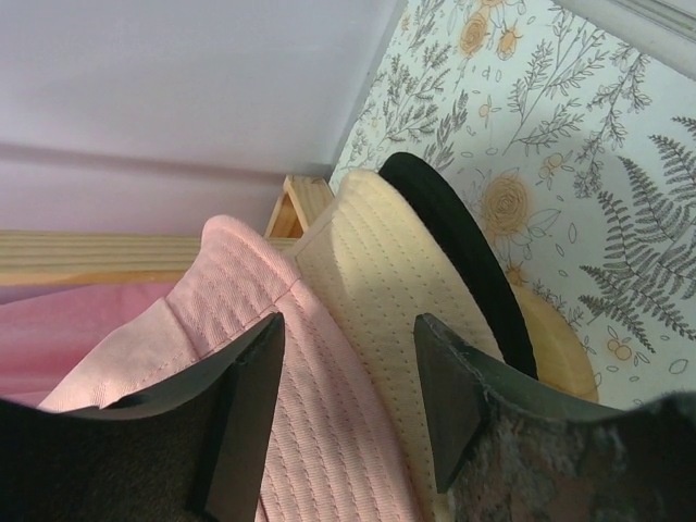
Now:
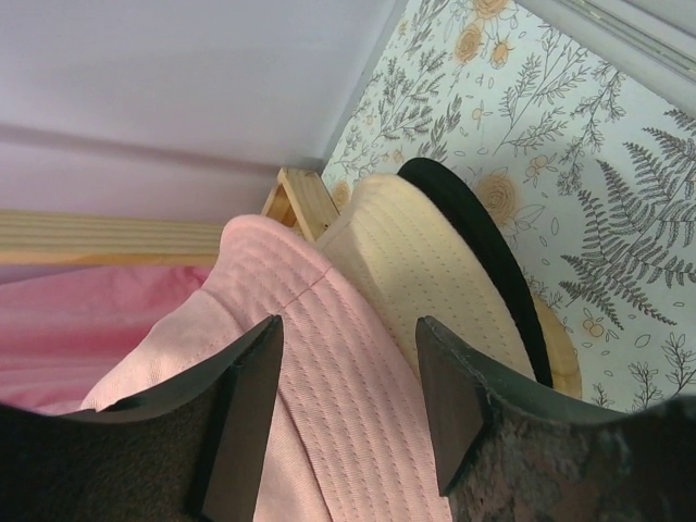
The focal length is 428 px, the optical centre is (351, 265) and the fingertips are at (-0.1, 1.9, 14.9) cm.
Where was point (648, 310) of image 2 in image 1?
[684, 331]
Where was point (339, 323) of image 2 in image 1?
[304, 347]
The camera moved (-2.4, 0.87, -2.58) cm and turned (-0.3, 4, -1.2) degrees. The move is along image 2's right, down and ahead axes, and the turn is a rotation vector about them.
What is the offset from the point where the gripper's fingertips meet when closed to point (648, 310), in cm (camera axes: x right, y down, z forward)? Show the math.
In image 1: (684, 331)
Lens distortion: small
With the camera's turn undone = (684, 331) rotated by (0.3, -4, 1.2) degrees = (637, 332)
Disparity in y = 332 - 310 = 22 px
Pixels from centre = 332 - 265 = 67 px
Depth = (focal length * move down - pixels from centre * move ahead) / disparity = (428 * 0.87 - 67 * (-2.58)) / 22 = (372.36 - (-172.86)) / 22 = 545.22 / 22 = 24.8 cm
Right of the camera ~ 17.5 cm
Down from the camera ~ 2.6 cm
Offset = (right, down, depth) - fingertips = (17.5, 2.6, 24.8) - (-0.1, 1.9, 14.9) = (17.6, 0.7, 9.9) cm
Between the fingers? no
